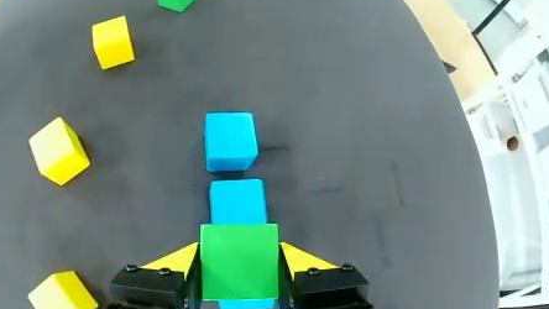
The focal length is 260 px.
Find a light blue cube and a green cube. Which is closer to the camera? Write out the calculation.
Light blue cube: pixel (231, 139), depth: about 15.7 cm
Green cube: pixel (239, 253), depth: about 8.9 cm
Depths: 8.9 < 15.7
Closer: green cube
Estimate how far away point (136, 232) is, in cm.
15.3
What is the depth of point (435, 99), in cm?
24.3
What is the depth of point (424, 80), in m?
0.251
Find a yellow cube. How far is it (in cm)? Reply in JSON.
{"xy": [61, 299], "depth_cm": 10.1}
